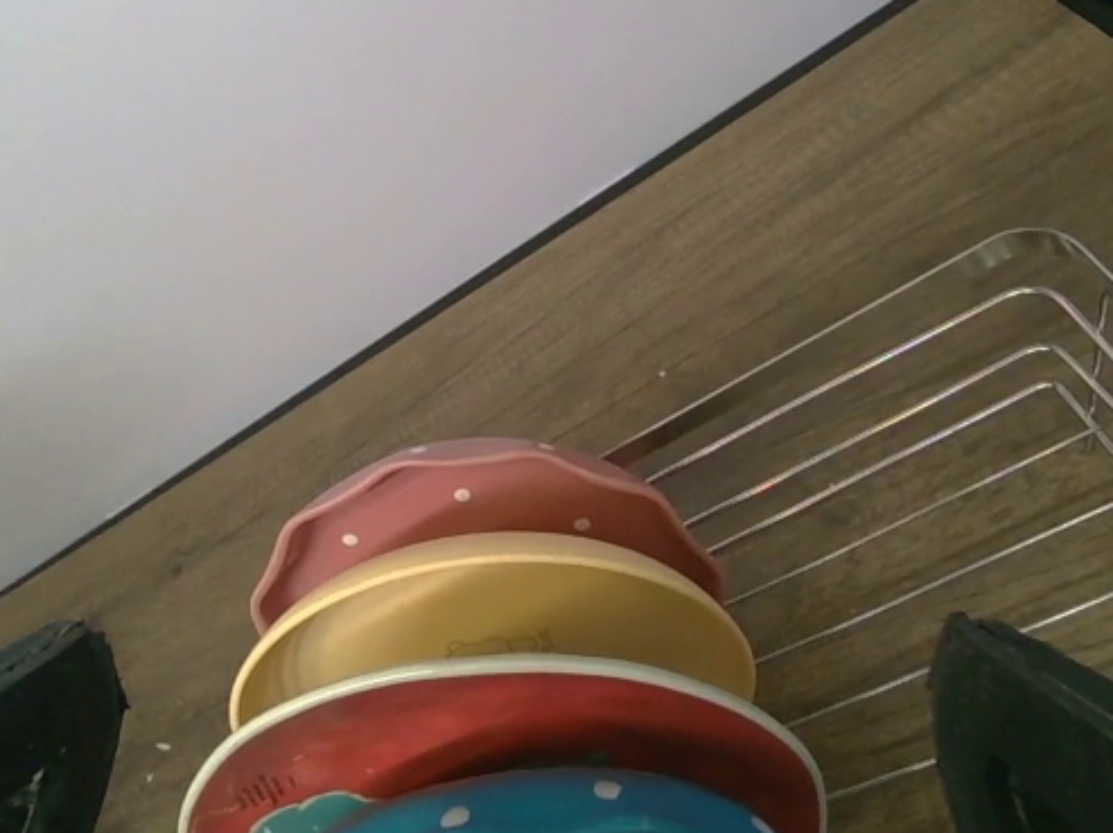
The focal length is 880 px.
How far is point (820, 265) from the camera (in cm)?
50.2
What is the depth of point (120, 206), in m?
0.611
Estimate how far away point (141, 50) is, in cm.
54.0
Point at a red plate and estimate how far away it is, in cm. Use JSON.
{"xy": [468, 730], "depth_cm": 27.8}
